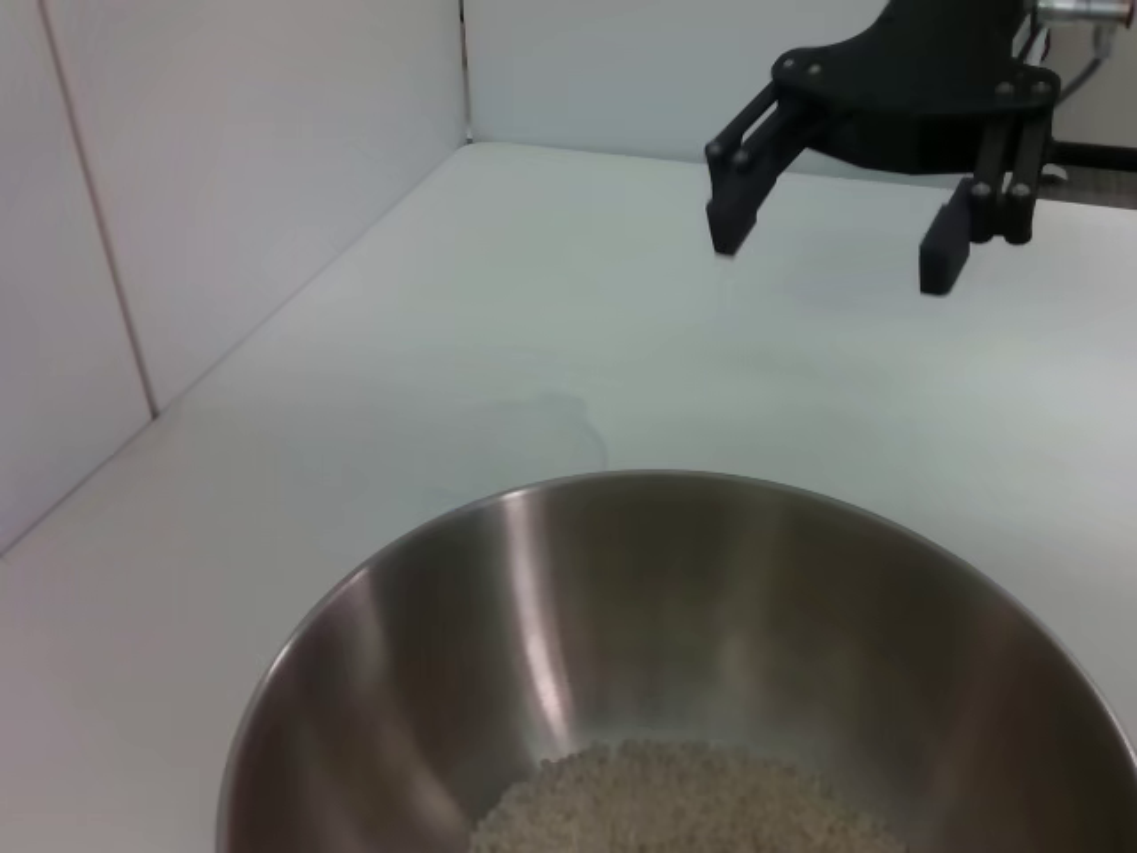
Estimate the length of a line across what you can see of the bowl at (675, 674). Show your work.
Actual size ≈ 20.6 cm
Edges: (276, 661), (1073, 661)
Size in pixels = 1073 - 276 = 797 px
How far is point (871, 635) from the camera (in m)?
0.337
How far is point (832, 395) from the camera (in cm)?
54.8
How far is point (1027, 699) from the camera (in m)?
0.294
